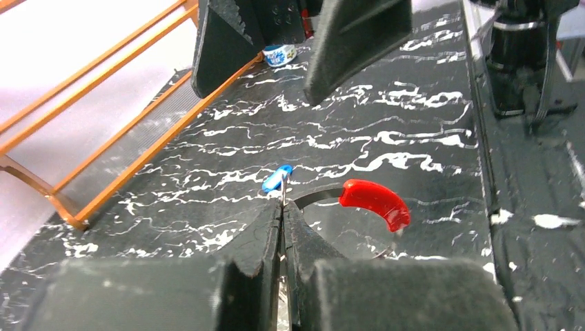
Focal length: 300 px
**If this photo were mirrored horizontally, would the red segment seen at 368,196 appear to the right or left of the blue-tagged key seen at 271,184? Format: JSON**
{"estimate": "left"}

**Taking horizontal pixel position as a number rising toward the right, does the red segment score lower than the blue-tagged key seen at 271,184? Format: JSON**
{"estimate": "no"}

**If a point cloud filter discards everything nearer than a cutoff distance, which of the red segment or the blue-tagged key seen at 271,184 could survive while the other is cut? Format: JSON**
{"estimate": "the blue-tagged key"}

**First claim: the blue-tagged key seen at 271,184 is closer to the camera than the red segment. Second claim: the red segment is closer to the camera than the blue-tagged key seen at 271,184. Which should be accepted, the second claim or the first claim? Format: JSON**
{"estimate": "the second claim"}

